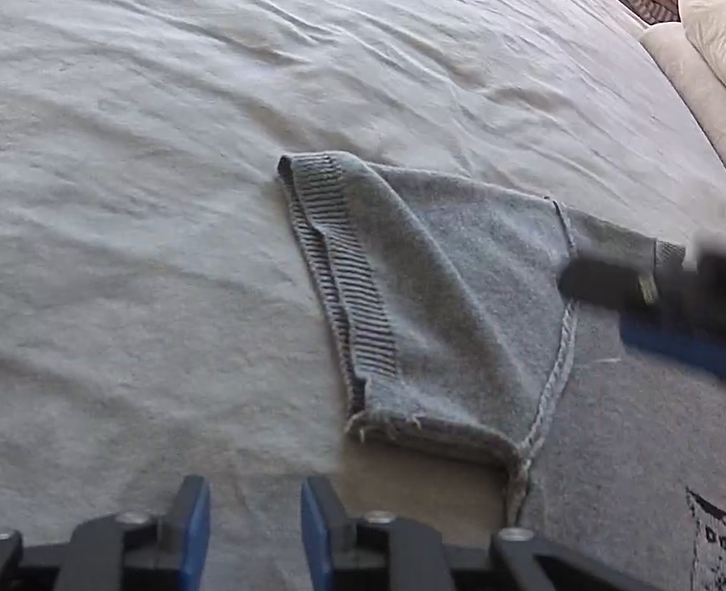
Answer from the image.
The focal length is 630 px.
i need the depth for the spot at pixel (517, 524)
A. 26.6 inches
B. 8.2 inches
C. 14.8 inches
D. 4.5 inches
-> B
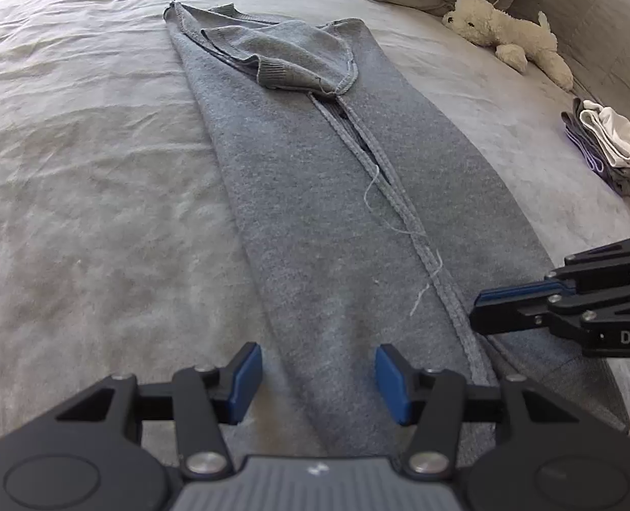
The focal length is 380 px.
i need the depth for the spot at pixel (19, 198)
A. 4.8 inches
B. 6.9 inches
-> B
